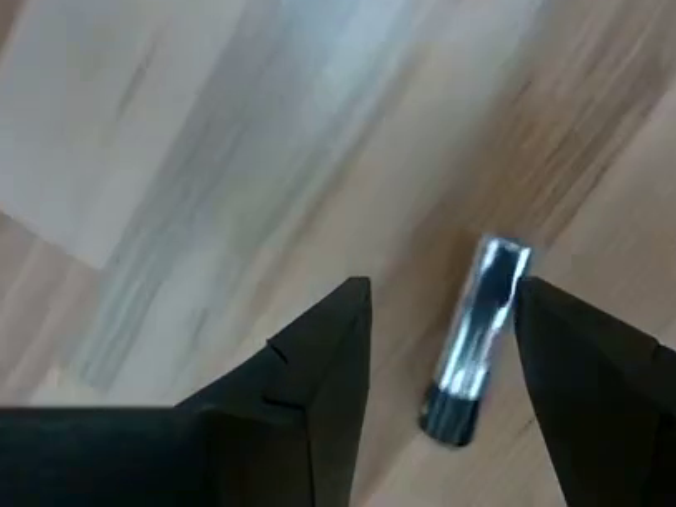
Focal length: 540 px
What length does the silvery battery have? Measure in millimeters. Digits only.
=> 51
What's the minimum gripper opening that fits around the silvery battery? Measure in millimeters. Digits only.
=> 10
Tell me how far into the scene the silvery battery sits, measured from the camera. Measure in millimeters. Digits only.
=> 123
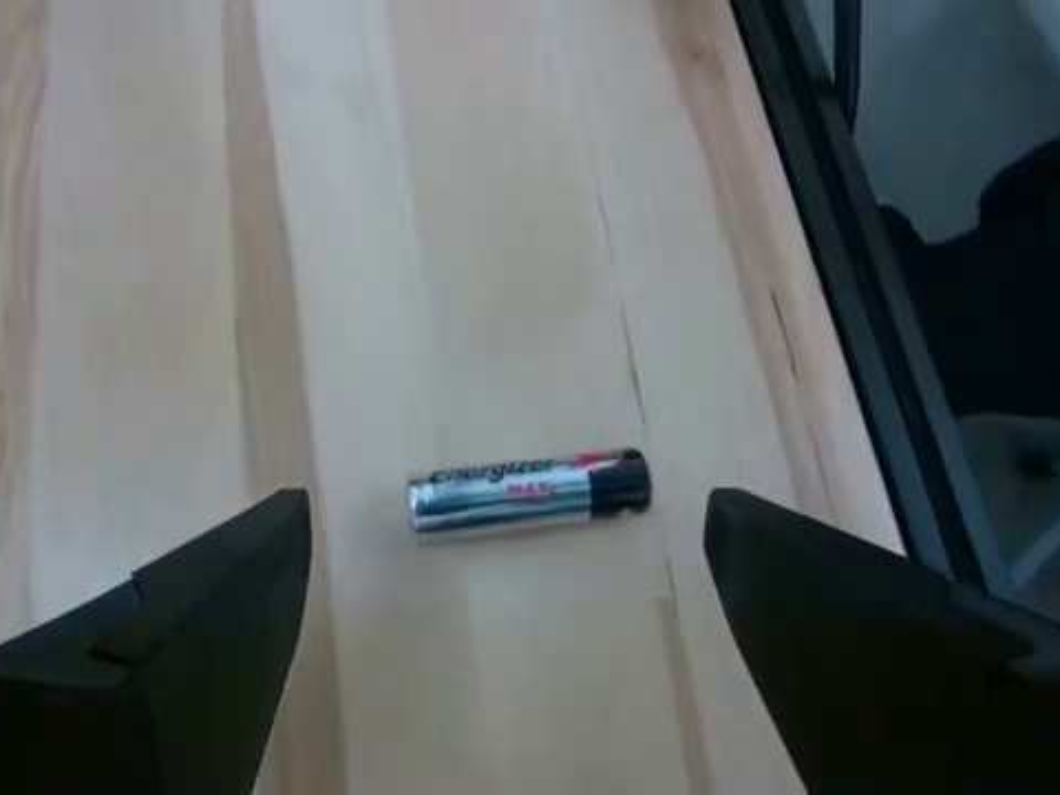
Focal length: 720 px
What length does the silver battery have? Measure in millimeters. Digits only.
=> 50
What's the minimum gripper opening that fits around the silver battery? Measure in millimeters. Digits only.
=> 13
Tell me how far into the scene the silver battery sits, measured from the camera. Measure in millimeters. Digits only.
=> 145
